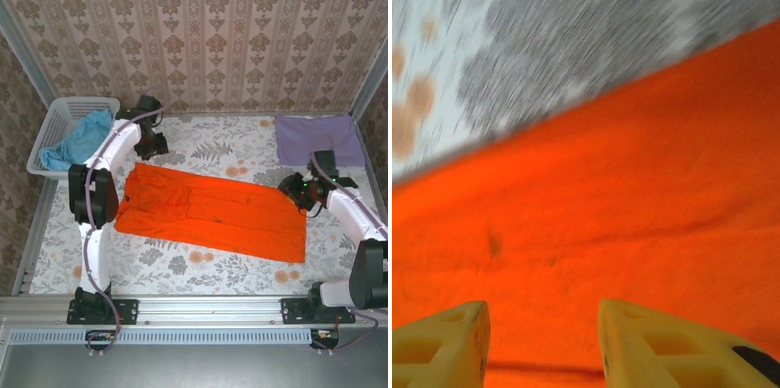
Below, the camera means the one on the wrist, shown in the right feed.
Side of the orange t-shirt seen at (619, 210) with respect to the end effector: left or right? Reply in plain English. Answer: Relative to my fingers, the orange t-shirt seen at (619, 210) is on my right.
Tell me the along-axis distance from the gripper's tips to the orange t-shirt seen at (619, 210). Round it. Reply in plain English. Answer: Along the tool axis, the orange t-shirt seen at (619, 210) sits beyond the tool tip by 8 cm.
